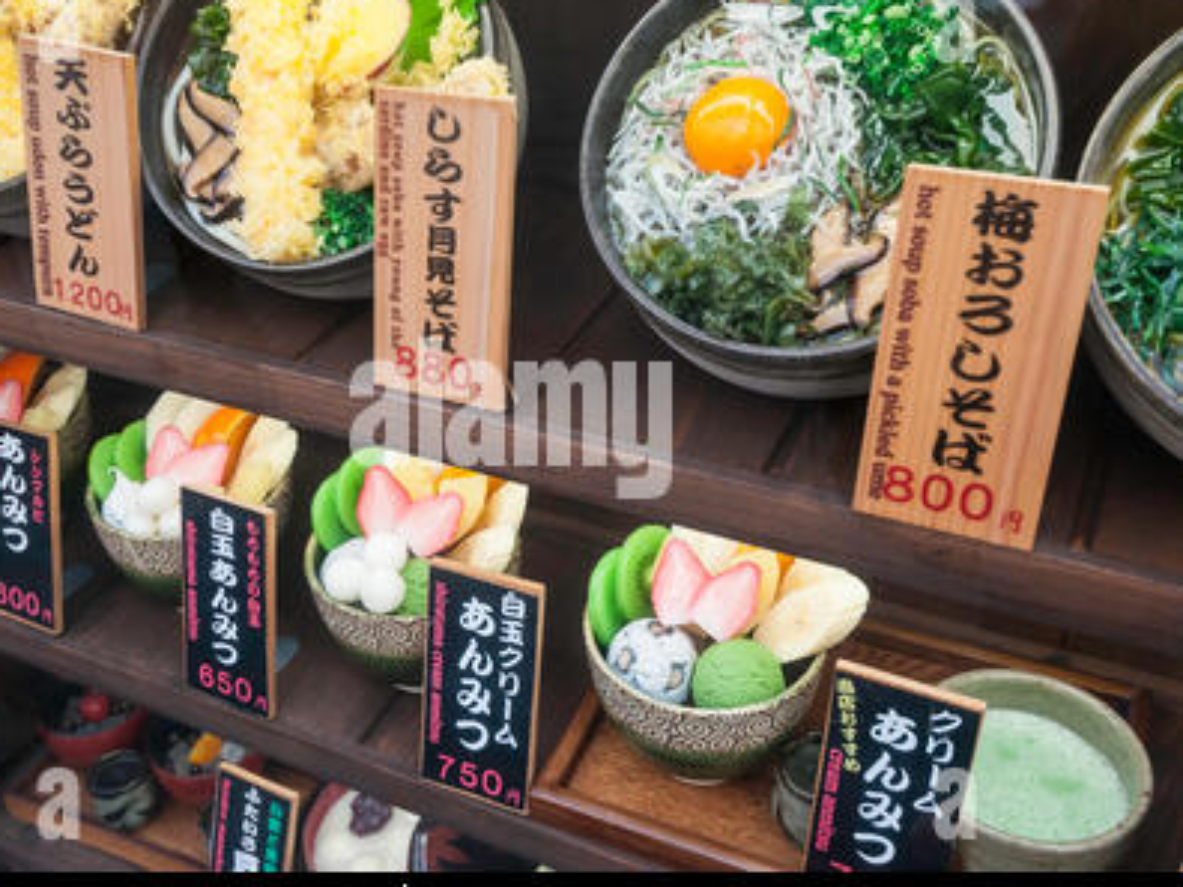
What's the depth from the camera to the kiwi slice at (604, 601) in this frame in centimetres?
about 86.3 cm

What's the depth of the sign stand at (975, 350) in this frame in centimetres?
about 67.6 cm

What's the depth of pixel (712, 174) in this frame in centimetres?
about 75.3 cm

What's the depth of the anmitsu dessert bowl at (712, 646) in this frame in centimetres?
about 84.0 cm

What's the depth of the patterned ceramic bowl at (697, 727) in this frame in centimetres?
about 82.8 cm

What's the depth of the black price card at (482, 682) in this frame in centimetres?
about 84.9 cm

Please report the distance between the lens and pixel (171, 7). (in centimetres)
about 82.5 cm

